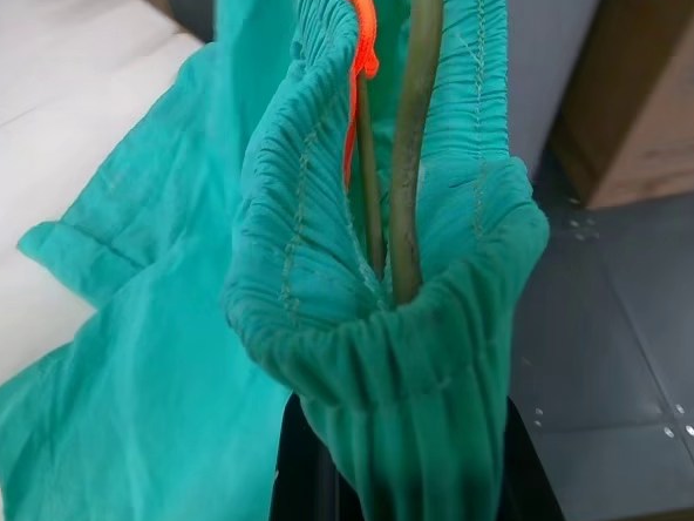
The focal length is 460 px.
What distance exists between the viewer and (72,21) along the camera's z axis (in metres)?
0.472

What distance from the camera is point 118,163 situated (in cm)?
31.7

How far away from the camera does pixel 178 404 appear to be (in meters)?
0.225

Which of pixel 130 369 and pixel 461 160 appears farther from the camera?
pixel 130 369

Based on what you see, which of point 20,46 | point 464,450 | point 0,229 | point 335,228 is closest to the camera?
point 464,450

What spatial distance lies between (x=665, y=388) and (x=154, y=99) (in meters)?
1.108

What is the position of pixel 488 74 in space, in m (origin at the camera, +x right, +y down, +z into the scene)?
(0.034, -0.045, 0.115)

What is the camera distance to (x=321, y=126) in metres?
0.089

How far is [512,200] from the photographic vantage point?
7.9 cm

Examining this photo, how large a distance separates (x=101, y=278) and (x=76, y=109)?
0.200 metres

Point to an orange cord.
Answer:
(360,52)

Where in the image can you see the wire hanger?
(417, 135)

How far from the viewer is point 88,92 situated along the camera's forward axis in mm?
400

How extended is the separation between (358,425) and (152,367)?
0.660 feet

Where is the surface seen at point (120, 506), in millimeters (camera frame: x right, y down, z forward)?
(-103, 112, 206)

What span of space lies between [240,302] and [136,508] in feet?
0.616

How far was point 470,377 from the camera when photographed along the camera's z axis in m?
0.063

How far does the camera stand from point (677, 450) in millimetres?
924

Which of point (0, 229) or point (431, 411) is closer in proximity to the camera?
point (431, 411)
